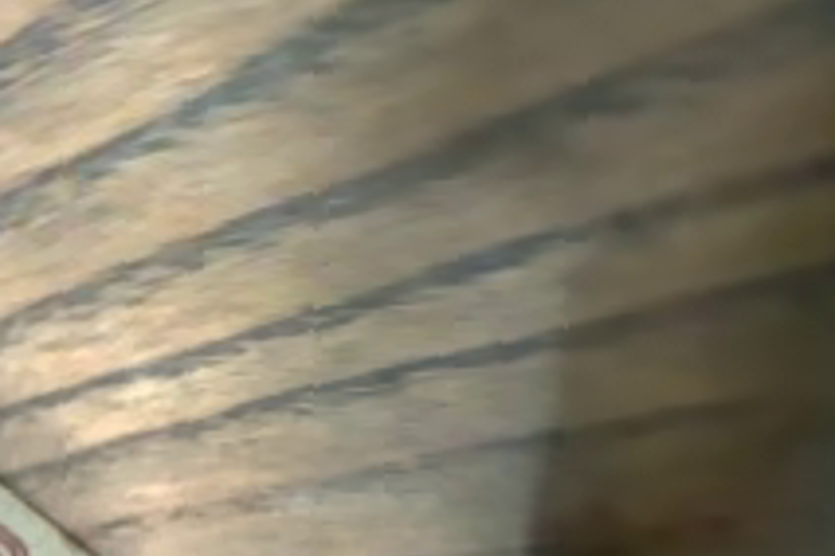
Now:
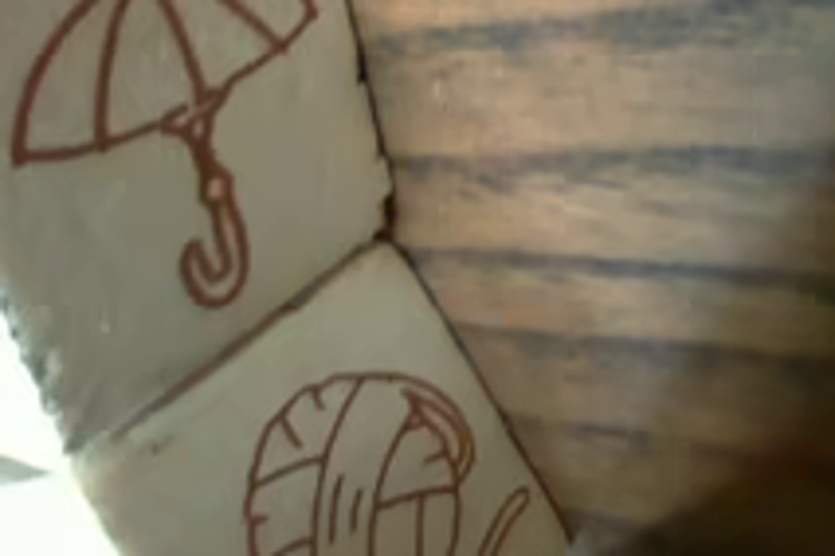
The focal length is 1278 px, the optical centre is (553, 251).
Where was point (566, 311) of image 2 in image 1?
[49, 440]
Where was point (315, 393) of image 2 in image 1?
out of view
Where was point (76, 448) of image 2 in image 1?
out of view
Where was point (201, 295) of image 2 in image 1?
out of view
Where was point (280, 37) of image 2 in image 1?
out of view
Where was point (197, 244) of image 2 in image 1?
out of view
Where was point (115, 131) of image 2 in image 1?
out of view
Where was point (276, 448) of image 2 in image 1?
out of view
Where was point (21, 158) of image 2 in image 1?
out of view
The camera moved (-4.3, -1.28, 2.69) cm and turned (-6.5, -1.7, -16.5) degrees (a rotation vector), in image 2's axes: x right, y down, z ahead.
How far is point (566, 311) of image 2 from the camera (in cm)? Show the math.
Same point in image 1: (49, 440)
Lens distortion: small
Without the rotation = (49, 440) rotated by (6.5, 1.7, 16.5) degrees = (82, 152)
Parallax in x = 82 - 566 = -484 px
Pixels from centre = 82 - 553 = -471 px
Depth = (focal length * move right - pixels from centre * move ahead) / parallax = (1278 * (-4.3) - (-471) * 2.69) / (-484) = (-5495.4 - (-1266.99)) / (-484) = -4228.41 / (-484) = 8.7 cm
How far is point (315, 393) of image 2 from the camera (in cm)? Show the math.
Same point in image 1: out of view, so can't triangulate
Estimated depth ≈ 8.3 cm
